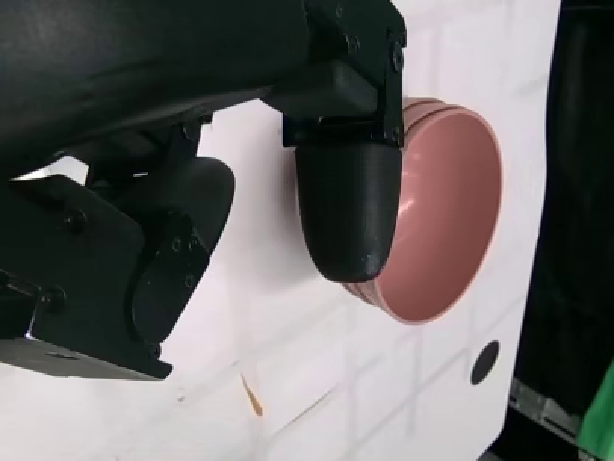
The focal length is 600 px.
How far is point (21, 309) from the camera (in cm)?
8.6
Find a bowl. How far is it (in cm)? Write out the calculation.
Pixel: (451, 194)
Opposite edges: (399, 321), (468, 110)
Span in the image = √((468 - 399)² + (321 - 110)²) = 222 px
Actual span ≈ 13.0 cm
Distance = focal length × actual span / span in the image = 600 × 13.0 / 222 = 35.1 cm
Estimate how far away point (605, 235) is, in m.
0.947
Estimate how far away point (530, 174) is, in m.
0.602
